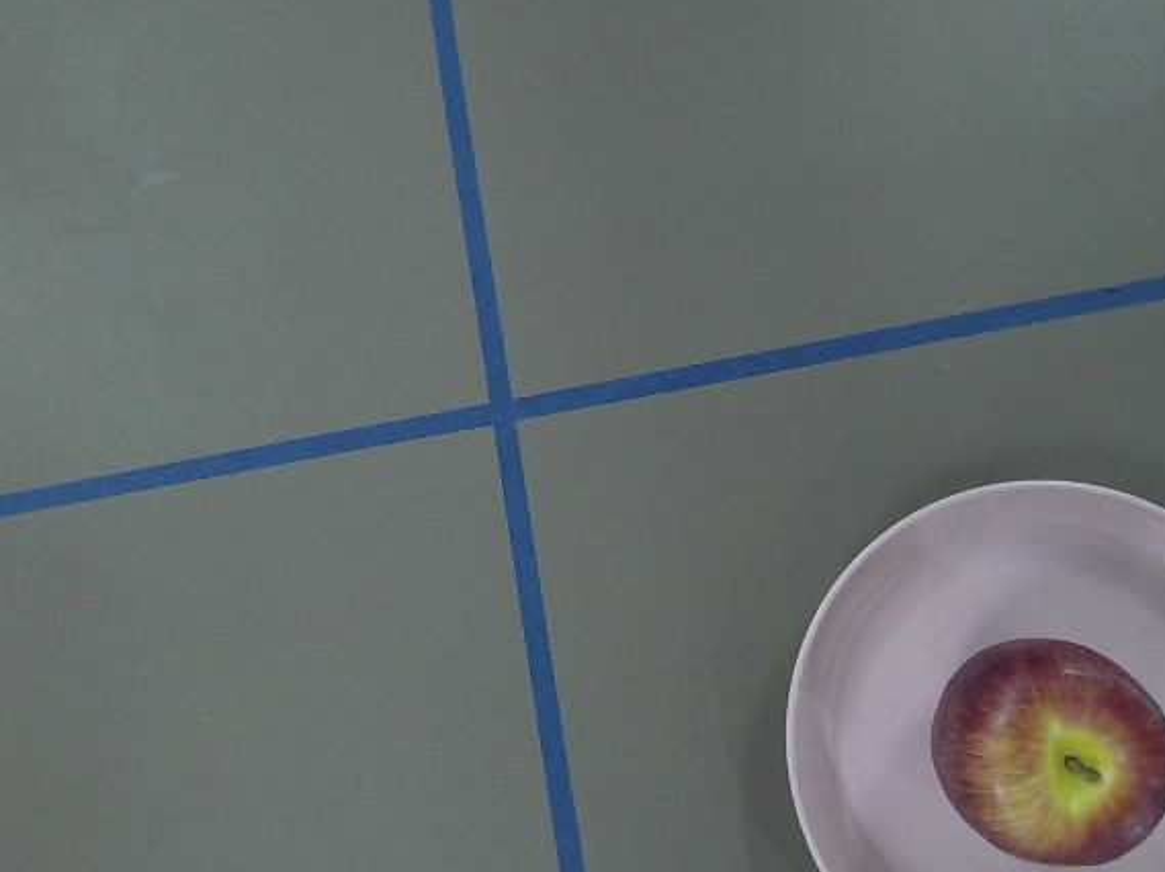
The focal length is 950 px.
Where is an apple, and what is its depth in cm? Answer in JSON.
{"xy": [1053, 746], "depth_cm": 31.8}
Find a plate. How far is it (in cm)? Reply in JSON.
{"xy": [1090, 565], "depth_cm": 38.4}
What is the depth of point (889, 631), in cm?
38.6
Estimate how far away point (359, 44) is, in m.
0.454
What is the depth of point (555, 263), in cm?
43.0
